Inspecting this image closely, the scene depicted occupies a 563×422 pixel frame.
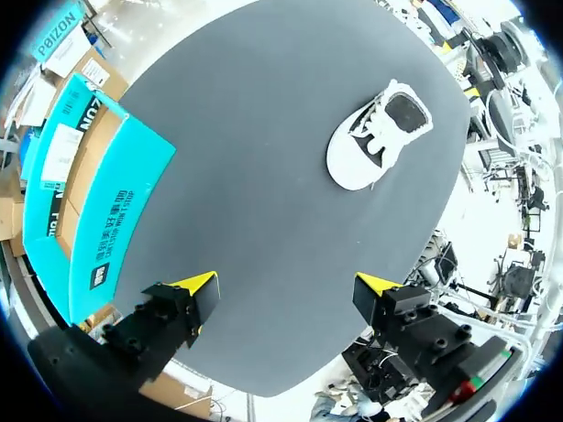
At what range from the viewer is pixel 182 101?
266 millimetres

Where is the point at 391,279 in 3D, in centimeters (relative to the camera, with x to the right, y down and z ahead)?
(21.9, 14.0, 32.8)

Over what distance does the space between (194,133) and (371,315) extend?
0.32 meters

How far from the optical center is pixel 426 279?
972 mm

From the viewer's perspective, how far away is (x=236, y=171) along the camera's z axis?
0.28 metres

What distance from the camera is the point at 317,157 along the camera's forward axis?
0.980 ft

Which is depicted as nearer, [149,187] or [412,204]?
[149,187]

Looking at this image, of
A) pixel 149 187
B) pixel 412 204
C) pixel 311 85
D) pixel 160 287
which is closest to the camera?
pixel 160 287

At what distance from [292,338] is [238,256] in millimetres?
192

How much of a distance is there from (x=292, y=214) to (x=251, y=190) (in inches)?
2.81

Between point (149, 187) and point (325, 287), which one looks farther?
point (325, 287)

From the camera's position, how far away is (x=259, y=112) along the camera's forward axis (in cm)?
28.4

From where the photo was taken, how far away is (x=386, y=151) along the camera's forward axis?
9.53 inches

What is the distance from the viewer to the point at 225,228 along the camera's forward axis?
0.29m

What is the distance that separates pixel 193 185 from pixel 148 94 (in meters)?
0.22

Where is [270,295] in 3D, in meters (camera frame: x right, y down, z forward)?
(-0.018, 0.140, 0.300)

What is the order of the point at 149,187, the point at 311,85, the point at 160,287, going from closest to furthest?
the point at 160,287, the point at 149,187, the point at 311,85

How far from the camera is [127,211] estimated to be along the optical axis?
0.22 m

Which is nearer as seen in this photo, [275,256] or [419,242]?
[275,256]

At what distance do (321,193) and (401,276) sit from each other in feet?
0.82

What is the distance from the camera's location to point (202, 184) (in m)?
0.28

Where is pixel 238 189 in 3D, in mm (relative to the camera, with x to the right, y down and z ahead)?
(-64, -32, 287)

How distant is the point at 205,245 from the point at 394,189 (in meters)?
0.35
